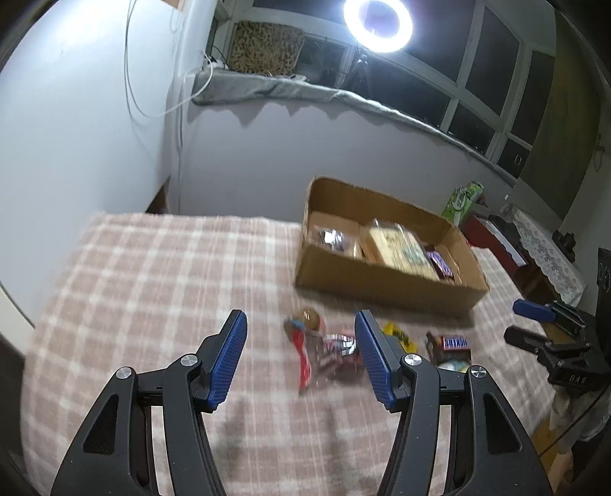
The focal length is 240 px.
What's the camera depth reading for the spot at 161,187, in centimeters? Roughly 64.1 centimeters
What's the camera depth reading for the spot at 404,374, in centimeters? Roughly 7.1 centimeters
What's the camera depth reading for the spot at 498,314, in centimeters? Roughly 29.4 centimeters
What's the camera depth reading for the spot at 402,97, in centimeters? Roughly 120.8 centimeters
